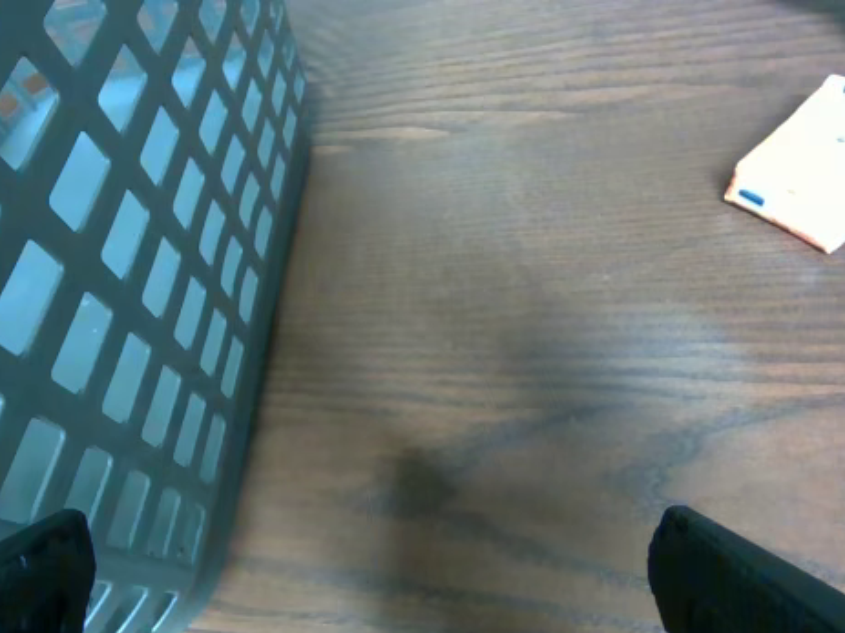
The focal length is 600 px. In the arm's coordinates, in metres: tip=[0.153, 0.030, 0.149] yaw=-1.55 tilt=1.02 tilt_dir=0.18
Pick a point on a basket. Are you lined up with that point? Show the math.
Basket: pixel (44, 157)
Going straight down, the gripper lands at: (466, 623)
Offset right in the picture ~ -0.072 m
Offset up in the picture ~ 0.084 m
Picture right, in the arm's axes = (cos(yaw), sin(yaw)) = (cos(-1.55), sin(-1.55)) = (0.021, -1.000)
Picture up, in the arm's axes = (-sin(yaw), cos(yaw)) = (1.000, 0.021)
Move = offset right * picture right + offset up * picture up = -0.072 * (0.021, -1.000) + 0.084 * (1.000, 0.021) = (0.082, 0.074) m
Target = tip + move = (0.153, 0.030) + (0.082, 0.074) = (0.235, 0.104) m
Distance to move = sqrt(0.082**2 + 0.074**2) = 0.110 m
Lined up (within 0.02 m)? 0.110 >= 0.02, so no
